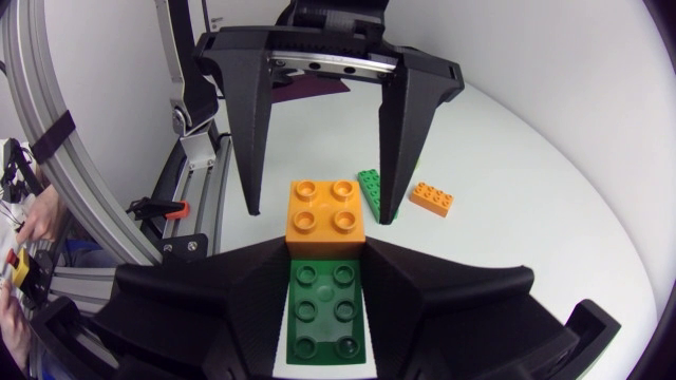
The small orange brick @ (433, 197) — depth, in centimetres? Depth: 33.9 cm.
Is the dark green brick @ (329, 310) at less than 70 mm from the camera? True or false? false
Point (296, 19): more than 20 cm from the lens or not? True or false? false
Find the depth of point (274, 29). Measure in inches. I'd say 4.1 in.
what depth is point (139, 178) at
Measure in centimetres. I'd estimate 137.1 cm.
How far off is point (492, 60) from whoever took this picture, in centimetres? That's 65.6 cm.
